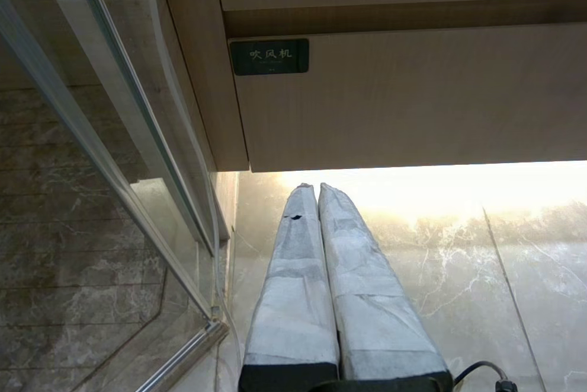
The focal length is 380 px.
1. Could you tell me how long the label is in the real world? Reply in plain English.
I'd guess 94 mm.
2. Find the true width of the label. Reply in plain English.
Just about 42 mm.
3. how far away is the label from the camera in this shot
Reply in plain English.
That's 461 mm.
